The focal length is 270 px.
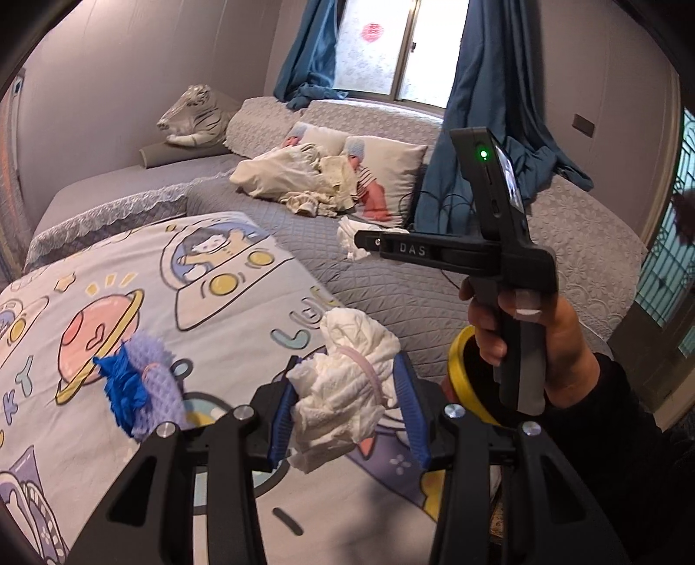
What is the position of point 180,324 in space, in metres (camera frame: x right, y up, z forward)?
(-0.217, -0.037, 0.294)

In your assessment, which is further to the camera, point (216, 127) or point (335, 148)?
point (216, 127)

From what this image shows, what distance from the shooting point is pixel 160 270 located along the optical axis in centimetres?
36.3

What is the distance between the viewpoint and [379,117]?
1.127 metres

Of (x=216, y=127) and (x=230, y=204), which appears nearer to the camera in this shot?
(x=230, y=204)

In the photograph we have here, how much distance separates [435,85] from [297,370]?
1847 mm

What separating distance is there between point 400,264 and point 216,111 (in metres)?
1.962

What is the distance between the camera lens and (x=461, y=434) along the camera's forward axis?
2.60 inches

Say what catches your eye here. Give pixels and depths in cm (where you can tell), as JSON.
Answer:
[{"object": "grey quilted bed", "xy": [390, 278], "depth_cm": 69.3}, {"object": "cartoon-print blanket", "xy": [143, 278], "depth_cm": 34.0}, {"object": "window", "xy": [390, 48]}]

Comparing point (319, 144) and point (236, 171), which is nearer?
point (236, 171)

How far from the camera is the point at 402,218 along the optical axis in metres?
1.002

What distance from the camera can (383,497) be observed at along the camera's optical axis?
0.185 metres

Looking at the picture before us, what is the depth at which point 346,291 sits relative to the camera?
0.673 metres

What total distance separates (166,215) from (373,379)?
1388 mm

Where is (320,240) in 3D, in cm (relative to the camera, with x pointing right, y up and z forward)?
(-8.3, 16.4, 79.3)

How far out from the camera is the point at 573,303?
30.55 inches

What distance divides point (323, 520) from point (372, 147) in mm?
1170

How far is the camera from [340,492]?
0.602 ft
